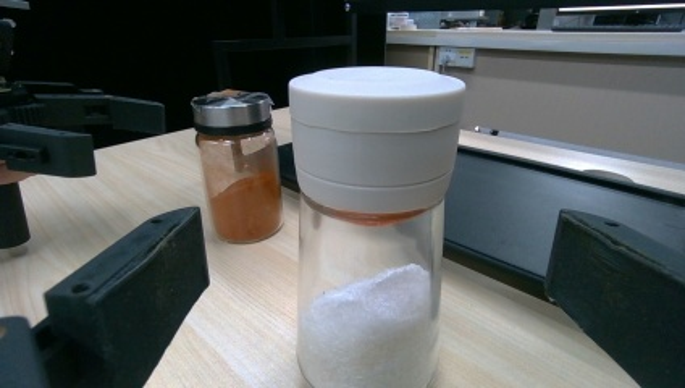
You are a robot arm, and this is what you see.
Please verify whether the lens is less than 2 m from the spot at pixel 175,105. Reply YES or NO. YES
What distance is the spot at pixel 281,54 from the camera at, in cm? Approximately 150.1 cm.
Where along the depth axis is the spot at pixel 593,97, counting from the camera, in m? Somewhere near 1.351 m.
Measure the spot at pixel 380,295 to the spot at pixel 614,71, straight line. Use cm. Roughly 159.4 cm.
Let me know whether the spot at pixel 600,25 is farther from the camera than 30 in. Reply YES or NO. YES
